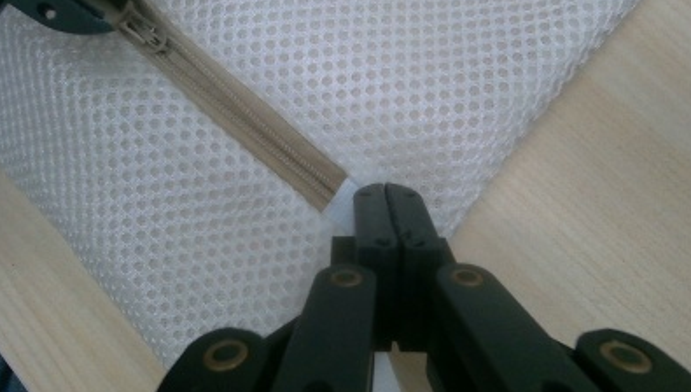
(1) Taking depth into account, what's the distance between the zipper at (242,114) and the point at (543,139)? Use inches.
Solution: 3.6 inches
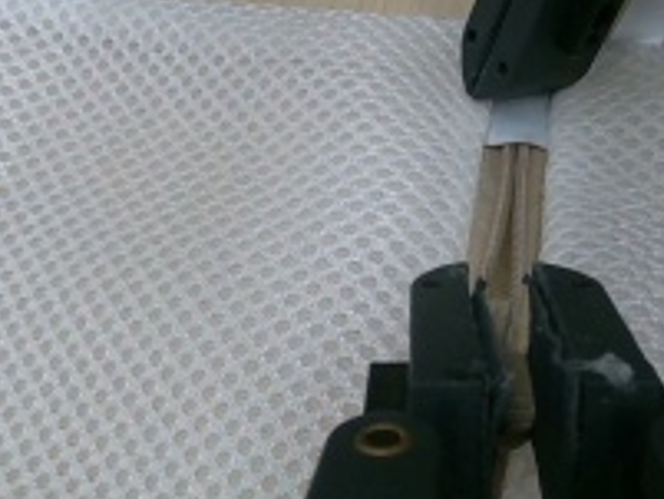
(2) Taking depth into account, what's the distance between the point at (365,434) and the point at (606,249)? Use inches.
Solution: 3.2 inches
